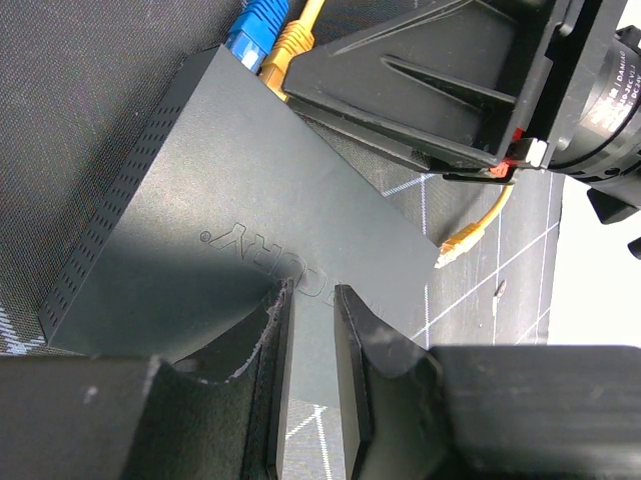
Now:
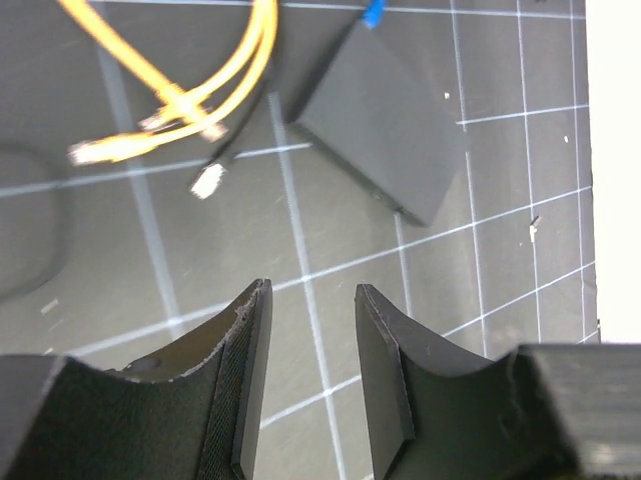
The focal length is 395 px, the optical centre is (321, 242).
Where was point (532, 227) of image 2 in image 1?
[495, 298]
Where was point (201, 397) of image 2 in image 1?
on the gripper
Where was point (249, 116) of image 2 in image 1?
out of view
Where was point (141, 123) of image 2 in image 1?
out of view
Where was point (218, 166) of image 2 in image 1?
out of view
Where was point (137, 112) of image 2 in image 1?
out of view
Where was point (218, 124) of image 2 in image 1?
out of view
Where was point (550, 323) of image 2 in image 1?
hidden
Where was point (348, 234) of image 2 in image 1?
hidden
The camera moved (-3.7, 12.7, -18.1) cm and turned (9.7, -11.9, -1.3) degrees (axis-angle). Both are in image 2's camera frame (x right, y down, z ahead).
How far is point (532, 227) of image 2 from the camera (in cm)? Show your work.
Match in image 1: (495, 298)
Lens distortion: small
Without the rotation = (495, 298) rotated by (-9.7, 11.9, 1.3) degrees = (613, 387)
Parallax in y = 387 - 227 = 160 px
Pixels from centre = 387 - 242 = 145 px
Depth = (focal length * move down - pixels from centre * move ahead) / parallax = (395 * 12.7 - 145 * (-18.1)) / 160 = (5016.5 - (-2624.5)) / 160 = 7641 / 160 = 47.8 cm
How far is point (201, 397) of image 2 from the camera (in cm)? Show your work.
Match in image 1: it moves with the camera, so can't triangulate
Depth ≈ 6.0 cm
